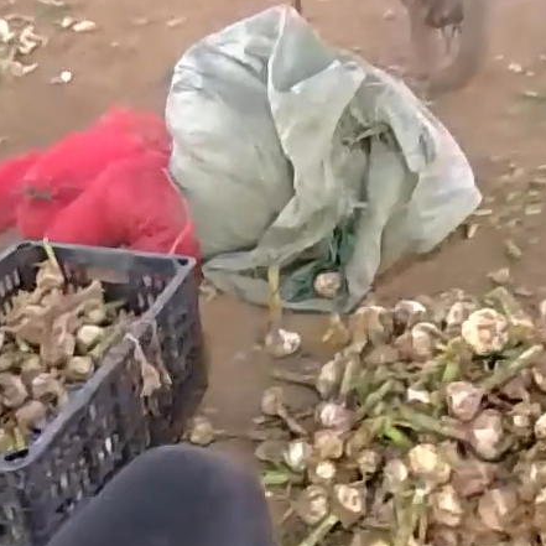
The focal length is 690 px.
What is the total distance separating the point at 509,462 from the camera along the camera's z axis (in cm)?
81.5

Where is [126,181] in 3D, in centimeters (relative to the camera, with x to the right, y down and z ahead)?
(-30.5, -19.1, 144.3)

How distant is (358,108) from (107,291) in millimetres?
527

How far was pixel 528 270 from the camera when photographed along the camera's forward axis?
4.305 feet

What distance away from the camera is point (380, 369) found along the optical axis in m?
1.007

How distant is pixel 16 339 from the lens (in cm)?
100.8

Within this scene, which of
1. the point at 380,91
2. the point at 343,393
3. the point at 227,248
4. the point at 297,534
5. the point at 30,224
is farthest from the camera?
the point at 30,224

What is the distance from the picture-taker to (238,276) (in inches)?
51.72

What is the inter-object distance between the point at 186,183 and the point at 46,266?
397 mm

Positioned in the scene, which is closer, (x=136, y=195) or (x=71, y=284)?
(x=71, y=284)

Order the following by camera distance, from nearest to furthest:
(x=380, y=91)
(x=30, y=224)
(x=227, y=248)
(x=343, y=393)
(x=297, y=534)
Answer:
(x=297, y=534)
(x=343, y=393)
(x=380, y=91)
(x=227, y=248)
(x=30, y=224)

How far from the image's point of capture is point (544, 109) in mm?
1908

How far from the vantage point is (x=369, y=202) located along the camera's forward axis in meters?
1.198

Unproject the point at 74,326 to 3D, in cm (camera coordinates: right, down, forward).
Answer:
(-29.6, 8.0, 103.1)

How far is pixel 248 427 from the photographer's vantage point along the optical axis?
1.025 metres

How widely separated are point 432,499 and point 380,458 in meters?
0.093

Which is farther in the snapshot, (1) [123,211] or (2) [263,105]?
(1) [123,211]

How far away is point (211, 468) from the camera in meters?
0.485

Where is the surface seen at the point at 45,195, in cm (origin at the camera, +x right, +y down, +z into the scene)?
(-51.2, -17.5, 155.3)

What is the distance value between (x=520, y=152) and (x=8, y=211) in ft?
4.008

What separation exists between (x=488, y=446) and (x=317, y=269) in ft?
1.738

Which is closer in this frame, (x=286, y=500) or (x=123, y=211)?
(x=286, y=500)

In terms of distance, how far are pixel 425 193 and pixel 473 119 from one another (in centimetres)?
78.4
